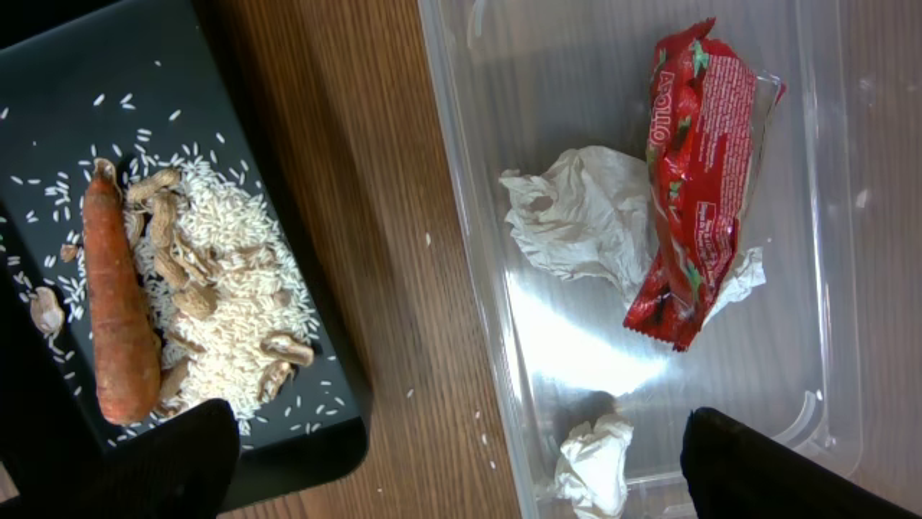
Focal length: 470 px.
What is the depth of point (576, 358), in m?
0.26
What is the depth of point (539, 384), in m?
0.26
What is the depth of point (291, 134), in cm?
24.3
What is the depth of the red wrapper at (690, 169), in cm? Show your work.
Actual span ≈ 12.7 cm
Endpoints: (643, 332), (727, 44)
Span in the image = sqrt((727 - 643)^2 + (332 - 44)^2) = 300 px
Depth = focal length * actual span / span in the image = 470 * 12.7 / 300 = 19.9 cm
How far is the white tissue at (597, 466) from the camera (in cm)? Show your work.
Actual span ≈ 3.3 cm
Endpoints: (558, 463), (623, 468)
Span in the image = sqrt((623 - 558)^2 + (468 - 463)^2) = 65 px
Depth = focal length * actual span / span in the image = 470 * 3.3 / 65 = 23.9 cm
